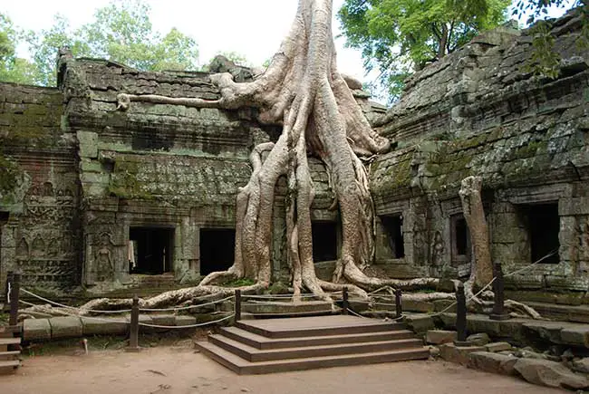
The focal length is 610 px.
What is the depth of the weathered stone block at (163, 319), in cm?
868.0
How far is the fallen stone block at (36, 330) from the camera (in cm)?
777.3
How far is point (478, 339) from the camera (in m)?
7.324
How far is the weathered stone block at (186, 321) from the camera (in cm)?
889.8
